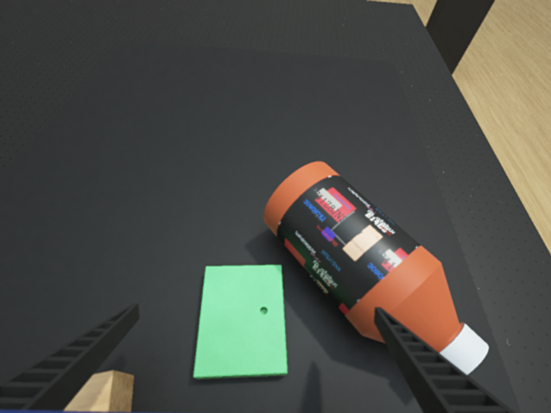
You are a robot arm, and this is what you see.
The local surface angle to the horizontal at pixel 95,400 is 0°.
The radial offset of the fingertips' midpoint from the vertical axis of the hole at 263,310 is 14 millimeters.
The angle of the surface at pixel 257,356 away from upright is 90°.
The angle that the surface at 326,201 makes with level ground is 12°.
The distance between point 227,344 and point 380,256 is 100 millimeters.
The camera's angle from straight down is 36°.
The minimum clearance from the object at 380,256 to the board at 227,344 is 11 millimeters.
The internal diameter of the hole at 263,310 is 5 millimeters.
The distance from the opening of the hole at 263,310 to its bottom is 6 millimeters.
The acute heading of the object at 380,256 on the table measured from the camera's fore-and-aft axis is 41°.
